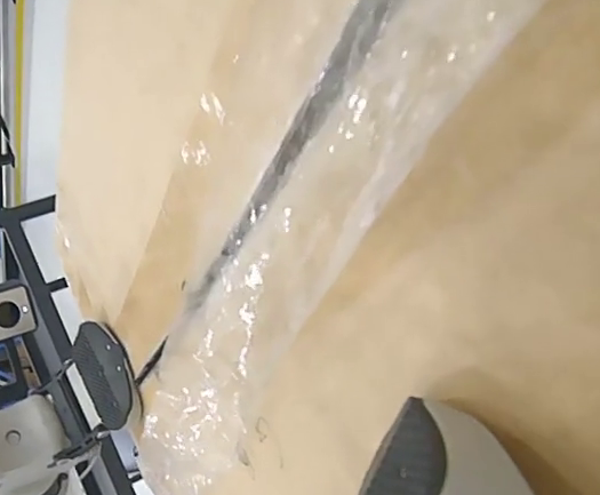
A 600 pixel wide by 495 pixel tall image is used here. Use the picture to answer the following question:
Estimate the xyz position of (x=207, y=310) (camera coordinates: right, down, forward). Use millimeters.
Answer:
(-30, 22, 184)

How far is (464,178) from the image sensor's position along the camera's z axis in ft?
0.326

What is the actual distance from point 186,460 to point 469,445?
0.568ft

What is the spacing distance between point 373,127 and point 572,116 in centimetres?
3.5

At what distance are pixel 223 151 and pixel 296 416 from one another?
77 mm

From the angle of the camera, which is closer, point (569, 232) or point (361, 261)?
point (569, 232)

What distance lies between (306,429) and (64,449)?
0.673 ft

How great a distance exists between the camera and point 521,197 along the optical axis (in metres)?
0.092

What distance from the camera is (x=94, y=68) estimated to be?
0.656ft

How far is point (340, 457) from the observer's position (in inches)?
5.85

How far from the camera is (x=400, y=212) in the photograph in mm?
112

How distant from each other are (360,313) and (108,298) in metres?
0.181

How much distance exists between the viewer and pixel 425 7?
0.317ft

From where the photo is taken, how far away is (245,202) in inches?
5.88

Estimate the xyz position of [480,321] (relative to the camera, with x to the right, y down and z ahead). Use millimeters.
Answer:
(29, 14, 103)

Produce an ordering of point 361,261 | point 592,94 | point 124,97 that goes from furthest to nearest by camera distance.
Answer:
point 124,97 → point 361,261 → point 592,94

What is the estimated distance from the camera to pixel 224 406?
194 mm

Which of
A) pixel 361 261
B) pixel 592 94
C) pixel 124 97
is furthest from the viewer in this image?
pixel 124 97

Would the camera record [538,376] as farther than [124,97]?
No

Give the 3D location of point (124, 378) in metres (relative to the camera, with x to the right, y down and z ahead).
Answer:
(-0.088, 0.067, 0.265)

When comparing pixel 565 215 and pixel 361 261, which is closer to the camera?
pixel 565 215

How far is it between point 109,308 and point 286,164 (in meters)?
0.178

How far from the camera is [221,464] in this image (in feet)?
0.693
